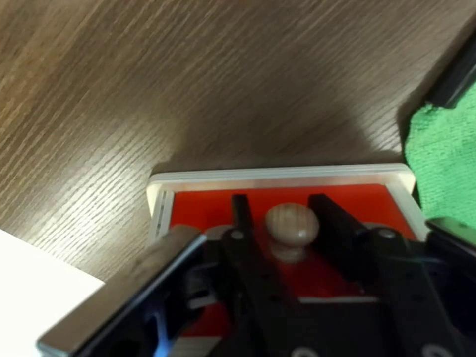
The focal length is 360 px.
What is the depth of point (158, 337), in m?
0.087
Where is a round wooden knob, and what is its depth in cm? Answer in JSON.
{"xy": [292, 224], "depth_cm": 15.1}
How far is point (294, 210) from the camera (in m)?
0.155
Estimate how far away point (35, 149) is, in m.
0.210
